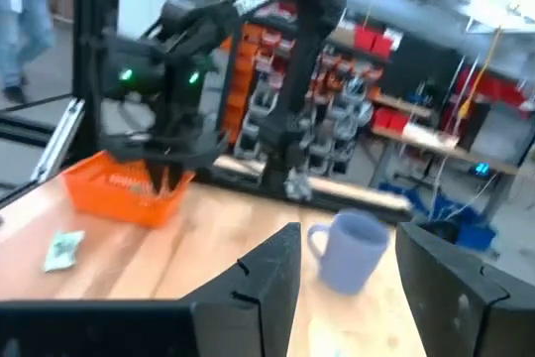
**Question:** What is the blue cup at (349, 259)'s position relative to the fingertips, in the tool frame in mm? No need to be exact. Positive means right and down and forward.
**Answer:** +34, +203, +284

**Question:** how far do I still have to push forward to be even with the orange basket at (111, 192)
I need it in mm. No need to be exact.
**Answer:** 303

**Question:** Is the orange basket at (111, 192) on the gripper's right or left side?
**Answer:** left

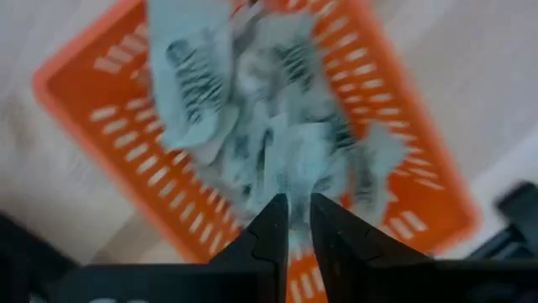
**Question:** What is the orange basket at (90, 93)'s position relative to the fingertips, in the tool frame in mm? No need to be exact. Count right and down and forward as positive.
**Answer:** -81, -42, +10

